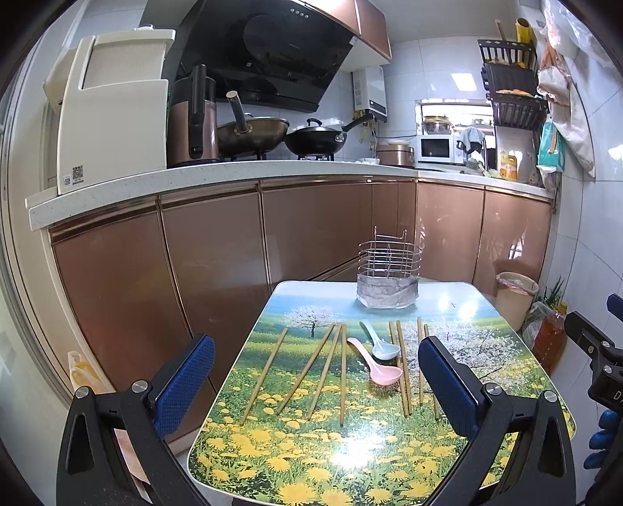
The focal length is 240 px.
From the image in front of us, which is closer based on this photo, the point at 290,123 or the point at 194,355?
the point at 194,355

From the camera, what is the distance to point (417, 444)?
0.23 m

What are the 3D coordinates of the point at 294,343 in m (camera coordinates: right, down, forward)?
(-0.041, 0.149, 0.444)

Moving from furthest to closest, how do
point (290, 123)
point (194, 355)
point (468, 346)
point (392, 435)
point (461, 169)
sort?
point (461, 169) → point (290, 123) → point (468, 346) → point (392, 435) → point (194, 355)

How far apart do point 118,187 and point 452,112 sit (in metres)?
2.22

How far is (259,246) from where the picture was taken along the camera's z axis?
0.62m

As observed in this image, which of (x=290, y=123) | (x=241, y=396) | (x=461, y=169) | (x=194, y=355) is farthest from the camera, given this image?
(x=461, y=169)

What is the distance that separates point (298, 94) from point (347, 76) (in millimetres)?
731

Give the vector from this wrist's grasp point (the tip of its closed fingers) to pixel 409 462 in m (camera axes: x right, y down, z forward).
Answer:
(0.115, 0.206, 0.072)

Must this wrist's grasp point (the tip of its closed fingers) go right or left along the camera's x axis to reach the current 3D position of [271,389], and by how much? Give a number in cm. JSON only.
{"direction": "left", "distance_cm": 6.9}

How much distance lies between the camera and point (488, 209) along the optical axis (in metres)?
1.10

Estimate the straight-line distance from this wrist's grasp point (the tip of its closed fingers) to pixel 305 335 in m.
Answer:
0.35

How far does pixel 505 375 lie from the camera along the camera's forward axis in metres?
0.29

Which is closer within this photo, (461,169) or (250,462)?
(250,462)

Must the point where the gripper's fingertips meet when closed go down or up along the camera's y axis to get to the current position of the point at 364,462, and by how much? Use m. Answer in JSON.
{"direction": "down", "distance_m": 0.204}

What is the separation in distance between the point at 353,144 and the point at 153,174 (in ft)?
5.43

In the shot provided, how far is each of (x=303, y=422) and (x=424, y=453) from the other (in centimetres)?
16.9

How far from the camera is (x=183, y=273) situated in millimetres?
480

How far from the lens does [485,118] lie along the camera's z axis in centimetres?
130.9

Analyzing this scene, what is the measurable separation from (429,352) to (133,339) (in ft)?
1.85

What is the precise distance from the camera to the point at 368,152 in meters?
1.86

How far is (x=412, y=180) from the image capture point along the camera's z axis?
1.30 meters

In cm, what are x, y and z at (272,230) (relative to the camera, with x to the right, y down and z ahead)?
(-11.8, -9.5, 64.3)

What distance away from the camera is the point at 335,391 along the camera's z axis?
1.086 ft

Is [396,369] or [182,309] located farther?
[182,309]

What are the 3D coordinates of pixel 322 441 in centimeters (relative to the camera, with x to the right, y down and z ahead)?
(0.8, 22.6, 24.8)

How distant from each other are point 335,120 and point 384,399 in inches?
67.69
